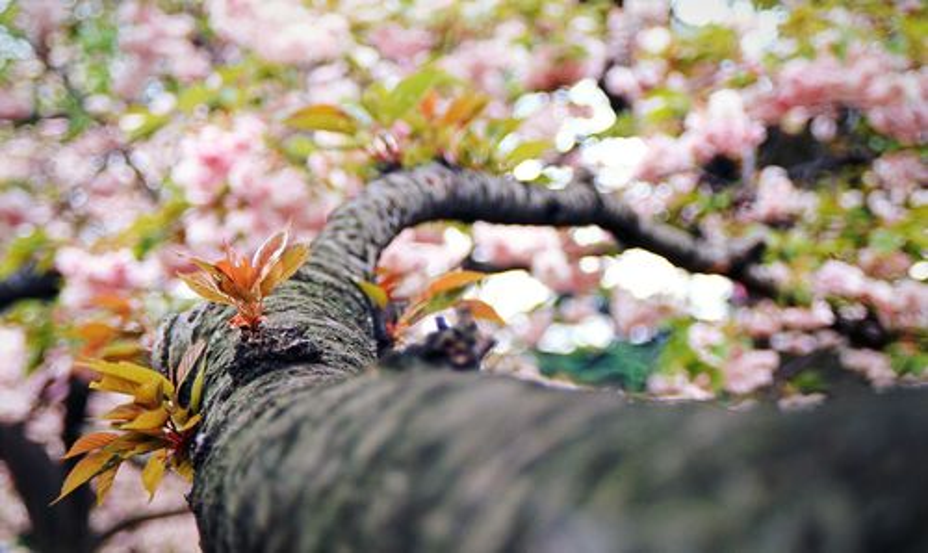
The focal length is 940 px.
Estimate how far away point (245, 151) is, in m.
0.832
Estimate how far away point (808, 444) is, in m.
0.234
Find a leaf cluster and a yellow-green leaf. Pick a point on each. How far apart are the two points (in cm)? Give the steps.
Leaf cluster: pixel (141, 424), depth ≈ 39.6 cm
Yellow-green leaf: pixel (127, 372), depth ≈ 40.6 cm
Offset in the image plane ≈ 2.3 cm
Depth offset = 40.6 - 39.6 = 1.0 cm
Straight-line distance = √(offset in the image plane² + depth offset²) = √(2.3² + 1.0²) = 2.5 cm
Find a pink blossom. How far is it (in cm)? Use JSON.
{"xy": [101, 275], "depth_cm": 82.3}
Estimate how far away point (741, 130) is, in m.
1.037
